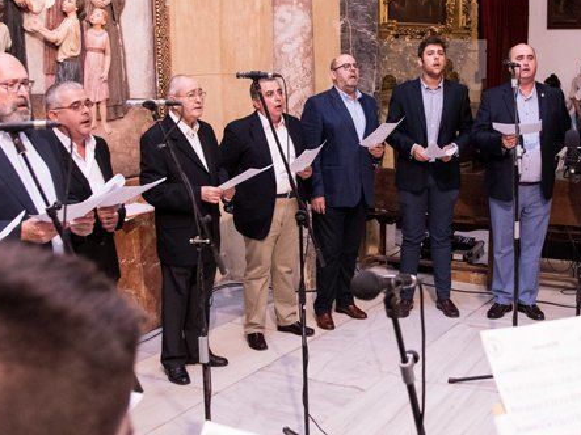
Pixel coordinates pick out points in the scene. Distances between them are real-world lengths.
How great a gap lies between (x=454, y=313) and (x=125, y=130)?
2.74 metres

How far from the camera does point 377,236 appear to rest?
804 centimetres

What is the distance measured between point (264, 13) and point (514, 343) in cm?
574

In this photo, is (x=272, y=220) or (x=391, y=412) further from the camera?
(x=272, y=220)

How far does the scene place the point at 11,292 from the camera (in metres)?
0.82

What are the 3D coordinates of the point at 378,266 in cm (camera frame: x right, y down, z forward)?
(82, 46, 776)

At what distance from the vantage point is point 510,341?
65.1 inches

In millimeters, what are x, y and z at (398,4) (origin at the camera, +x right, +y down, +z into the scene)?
(1229, -2451, 9406)

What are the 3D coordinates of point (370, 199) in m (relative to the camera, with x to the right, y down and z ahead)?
(0.59, -0.13, 6.15)

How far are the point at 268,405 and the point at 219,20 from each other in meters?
3.39

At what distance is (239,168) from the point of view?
224 inches

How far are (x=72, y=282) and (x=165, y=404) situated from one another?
4228 mm

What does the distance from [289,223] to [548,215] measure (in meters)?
1.97

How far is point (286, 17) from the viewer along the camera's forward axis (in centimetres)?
683

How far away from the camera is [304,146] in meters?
5.91

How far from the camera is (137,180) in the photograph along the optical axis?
6.20m

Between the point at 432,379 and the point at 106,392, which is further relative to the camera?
the point at 432,379

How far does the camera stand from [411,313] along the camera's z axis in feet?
20.7

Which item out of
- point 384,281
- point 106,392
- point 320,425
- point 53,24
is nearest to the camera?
point 106,392

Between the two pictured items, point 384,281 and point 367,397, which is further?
point 367,397

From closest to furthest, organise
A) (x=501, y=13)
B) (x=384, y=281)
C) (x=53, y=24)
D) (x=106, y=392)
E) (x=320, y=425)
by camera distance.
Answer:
(x=106, y=392) < (x=384, y=281) < (x=320, y=425) < (x=53, y=24) < (x=501, y=13)

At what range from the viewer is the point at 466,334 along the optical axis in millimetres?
5809

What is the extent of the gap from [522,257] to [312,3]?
9.91 ft
